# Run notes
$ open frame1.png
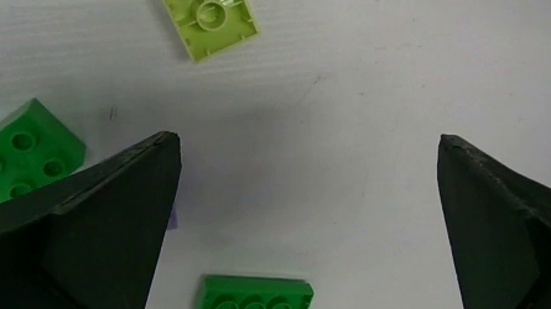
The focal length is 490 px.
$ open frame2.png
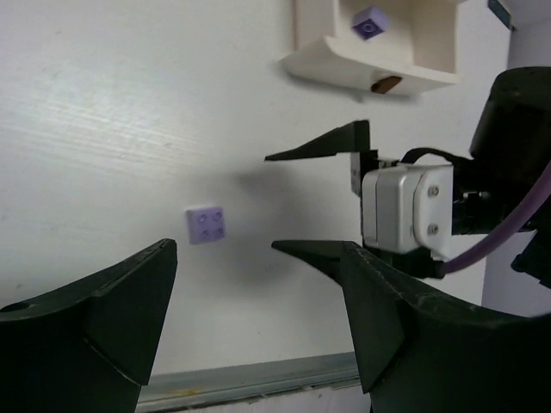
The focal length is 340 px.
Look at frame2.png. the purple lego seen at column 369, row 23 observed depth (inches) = 17.0
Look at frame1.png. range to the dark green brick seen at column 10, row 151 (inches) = 7.6
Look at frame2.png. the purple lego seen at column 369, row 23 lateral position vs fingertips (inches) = 5.2 to the right
